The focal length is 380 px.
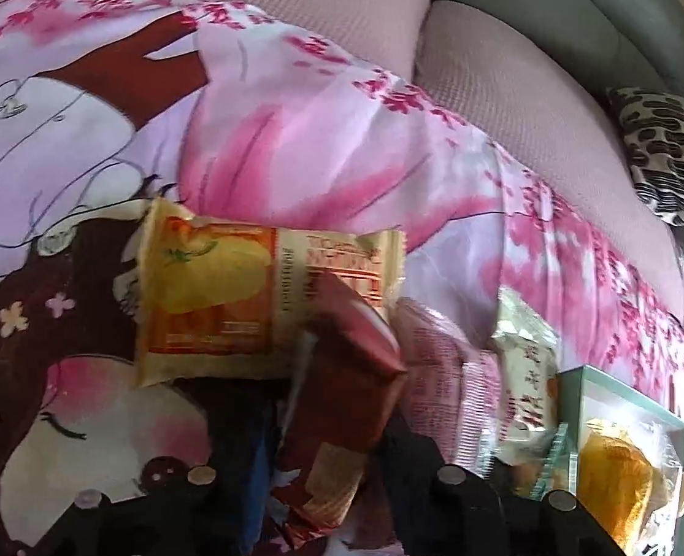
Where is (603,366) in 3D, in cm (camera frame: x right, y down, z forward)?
(20.4, 6.3, 23.5)

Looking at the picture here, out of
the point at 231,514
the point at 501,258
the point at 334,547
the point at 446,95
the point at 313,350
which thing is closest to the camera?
the point at 231,514

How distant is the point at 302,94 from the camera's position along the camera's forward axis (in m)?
0.200

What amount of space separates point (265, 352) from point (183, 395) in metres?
0.035

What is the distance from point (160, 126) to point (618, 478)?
29.5cm

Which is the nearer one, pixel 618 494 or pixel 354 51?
pixel 618 494

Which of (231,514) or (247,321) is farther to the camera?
(247,321)

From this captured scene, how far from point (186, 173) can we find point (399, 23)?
0.392 metres

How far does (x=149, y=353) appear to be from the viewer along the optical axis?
4.24 inches

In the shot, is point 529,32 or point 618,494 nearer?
point 618,494

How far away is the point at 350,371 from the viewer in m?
0.090

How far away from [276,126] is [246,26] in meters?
0.117

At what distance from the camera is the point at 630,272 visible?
1.081ft

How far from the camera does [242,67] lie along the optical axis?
19.2cm

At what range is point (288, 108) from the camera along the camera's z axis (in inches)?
7.44

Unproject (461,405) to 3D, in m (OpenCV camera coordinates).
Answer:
(0.043, 0.045, 0.125)

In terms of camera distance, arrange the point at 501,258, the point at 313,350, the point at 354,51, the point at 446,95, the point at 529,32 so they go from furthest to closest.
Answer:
1. the point at 529,32
2. the point at 446,95
3. the point at 354,51
4. the point at 501,258
5. the point at 313,350

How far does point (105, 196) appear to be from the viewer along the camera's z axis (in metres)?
0.128

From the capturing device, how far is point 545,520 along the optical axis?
0.060 metres

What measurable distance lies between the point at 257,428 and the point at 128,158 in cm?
12.4

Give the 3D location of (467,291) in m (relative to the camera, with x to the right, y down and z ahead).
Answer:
(0.067, 0.007, 0.195)

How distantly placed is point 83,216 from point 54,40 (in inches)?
5.82

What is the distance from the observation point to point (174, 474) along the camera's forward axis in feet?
0.348
